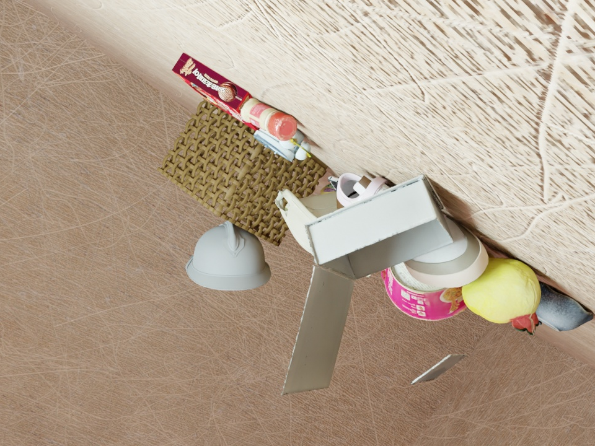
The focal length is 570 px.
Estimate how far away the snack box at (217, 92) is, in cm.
100.9
